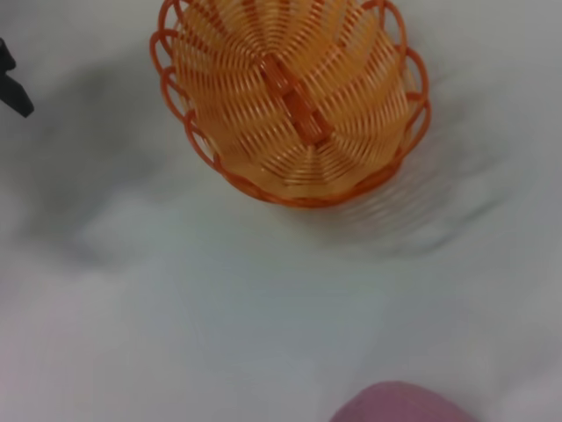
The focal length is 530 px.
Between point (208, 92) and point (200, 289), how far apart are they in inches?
4.42

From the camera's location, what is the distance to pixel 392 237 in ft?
0.880

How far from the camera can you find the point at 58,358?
0.276 metres

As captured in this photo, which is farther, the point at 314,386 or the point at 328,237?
the point at 328,237

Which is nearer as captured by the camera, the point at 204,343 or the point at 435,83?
the point at 204,343

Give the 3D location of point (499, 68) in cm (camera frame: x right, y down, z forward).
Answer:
(11.8, -8.0, 29.8)

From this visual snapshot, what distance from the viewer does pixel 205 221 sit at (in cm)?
29.4

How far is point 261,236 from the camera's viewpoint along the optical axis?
0.283m

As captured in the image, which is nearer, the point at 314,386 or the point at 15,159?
the point at 314,386

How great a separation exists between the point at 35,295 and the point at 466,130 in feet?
0.822

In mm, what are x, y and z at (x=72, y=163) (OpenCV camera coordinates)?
(-132, -30, 330)

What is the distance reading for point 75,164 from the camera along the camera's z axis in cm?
32.9

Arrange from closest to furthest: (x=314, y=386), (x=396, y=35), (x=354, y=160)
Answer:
(x=314, y=386)
(x=354, y=160)
(x=396, y=35)

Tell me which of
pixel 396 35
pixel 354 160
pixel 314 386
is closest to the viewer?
pixel 314 386

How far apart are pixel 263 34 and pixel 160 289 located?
16.5 cm

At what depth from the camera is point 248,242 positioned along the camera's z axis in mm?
283

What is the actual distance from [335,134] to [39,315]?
0.187m

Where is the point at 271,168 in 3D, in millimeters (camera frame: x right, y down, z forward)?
(-8, -23, 282)

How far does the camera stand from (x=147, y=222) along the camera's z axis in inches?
11.83

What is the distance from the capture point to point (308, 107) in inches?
11.86

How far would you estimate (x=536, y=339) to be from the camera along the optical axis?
0.235 m

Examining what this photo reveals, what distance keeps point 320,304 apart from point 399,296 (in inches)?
1.48

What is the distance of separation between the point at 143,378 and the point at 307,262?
99mm
